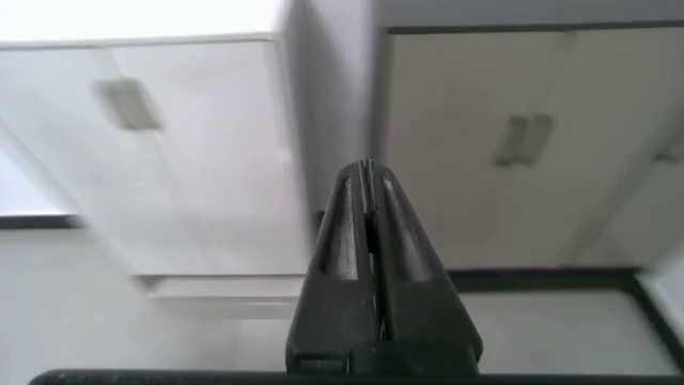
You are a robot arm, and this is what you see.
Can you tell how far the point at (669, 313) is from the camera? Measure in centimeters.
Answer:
Roughly 115.3 cm
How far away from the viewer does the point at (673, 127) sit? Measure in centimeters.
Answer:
Roughly 73.6 cm
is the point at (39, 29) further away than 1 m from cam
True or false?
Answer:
False
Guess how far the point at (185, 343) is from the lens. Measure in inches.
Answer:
Roughly 41.5 in
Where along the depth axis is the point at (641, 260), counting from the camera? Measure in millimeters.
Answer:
Roughly 1169 mm
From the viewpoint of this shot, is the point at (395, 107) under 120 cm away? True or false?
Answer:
True
